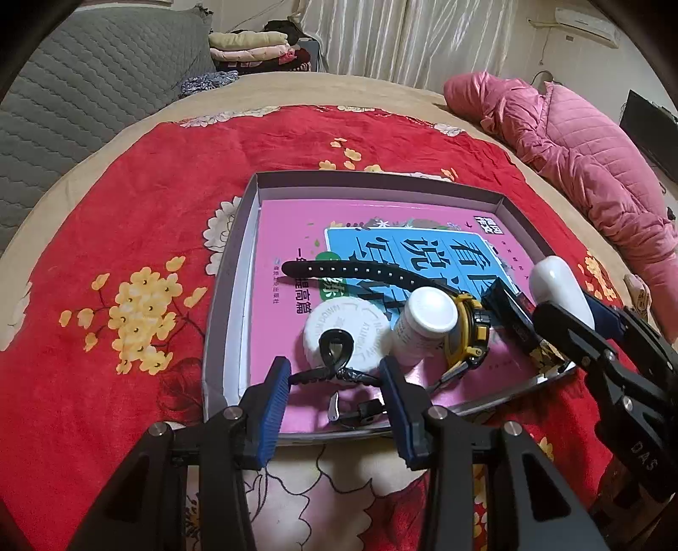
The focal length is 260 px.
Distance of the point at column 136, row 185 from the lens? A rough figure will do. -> ~246 millimeters
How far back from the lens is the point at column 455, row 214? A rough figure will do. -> ~266 millimeters
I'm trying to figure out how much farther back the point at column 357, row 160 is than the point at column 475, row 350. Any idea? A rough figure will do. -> ~187 millimeters
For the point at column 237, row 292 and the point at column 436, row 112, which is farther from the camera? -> The point at column 436, row 112
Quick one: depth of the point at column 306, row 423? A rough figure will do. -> ~123 millimeters
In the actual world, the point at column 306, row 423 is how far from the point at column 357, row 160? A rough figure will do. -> ~306 millimeters
